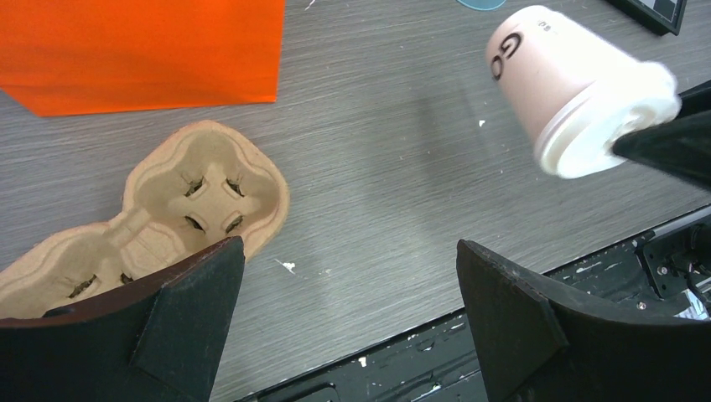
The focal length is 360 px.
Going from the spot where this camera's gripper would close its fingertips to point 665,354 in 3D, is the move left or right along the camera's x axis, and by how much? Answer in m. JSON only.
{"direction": "right", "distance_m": 0.046}

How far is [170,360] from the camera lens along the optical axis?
90 mm

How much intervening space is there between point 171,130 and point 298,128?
122 millimetres

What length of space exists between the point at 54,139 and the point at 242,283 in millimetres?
212

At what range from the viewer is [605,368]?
0.062 m

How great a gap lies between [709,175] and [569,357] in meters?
0.252

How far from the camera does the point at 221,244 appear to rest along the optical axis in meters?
0.131

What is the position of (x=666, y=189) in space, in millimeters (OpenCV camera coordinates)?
(426, -19, 490)

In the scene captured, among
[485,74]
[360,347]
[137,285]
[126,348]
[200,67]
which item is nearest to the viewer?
[126,348]

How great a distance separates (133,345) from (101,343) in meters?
0.011

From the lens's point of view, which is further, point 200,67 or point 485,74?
point 485,74

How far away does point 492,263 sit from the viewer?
11.3 centimetres

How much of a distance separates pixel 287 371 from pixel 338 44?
1.132 feet

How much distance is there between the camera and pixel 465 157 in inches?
16.60

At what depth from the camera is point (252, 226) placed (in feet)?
0.911

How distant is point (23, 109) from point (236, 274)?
1.067 feet

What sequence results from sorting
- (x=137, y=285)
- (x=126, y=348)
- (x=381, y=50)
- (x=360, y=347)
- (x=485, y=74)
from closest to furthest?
(x=126, y=348) < (x=137, y=285) < (x=360, y=347) < (x=381, y=50) < (x=485, y=74)

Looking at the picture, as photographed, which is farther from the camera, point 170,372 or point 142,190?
point 142,190

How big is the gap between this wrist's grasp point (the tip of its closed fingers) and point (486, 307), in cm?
5.8

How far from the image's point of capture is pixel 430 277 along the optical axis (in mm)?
386

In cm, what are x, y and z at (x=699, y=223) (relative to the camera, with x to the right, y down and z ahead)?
(46.9, 2.7, 48.8)

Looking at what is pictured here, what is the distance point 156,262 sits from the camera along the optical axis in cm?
25.0

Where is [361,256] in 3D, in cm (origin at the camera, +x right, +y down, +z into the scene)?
(0.7, 5.5, 37.2)

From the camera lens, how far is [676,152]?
0.772 ft

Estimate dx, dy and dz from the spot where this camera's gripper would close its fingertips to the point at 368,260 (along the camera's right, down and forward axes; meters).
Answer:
(0.016, 0.040, 0.223)

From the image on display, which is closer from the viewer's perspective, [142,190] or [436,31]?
[142,190]

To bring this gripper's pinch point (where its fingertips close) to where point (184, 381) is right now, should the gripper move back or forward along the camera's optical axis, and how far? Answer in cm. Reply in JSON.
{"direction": "back", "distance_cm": 5.2}
